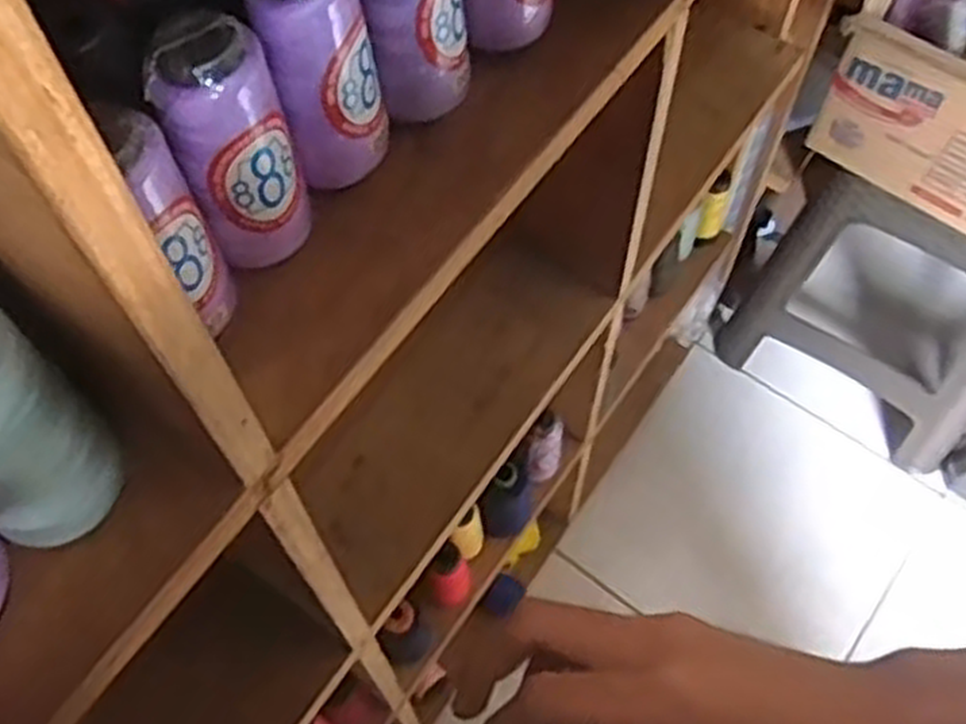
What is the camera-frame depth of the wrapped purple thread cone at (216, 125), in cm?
37.7
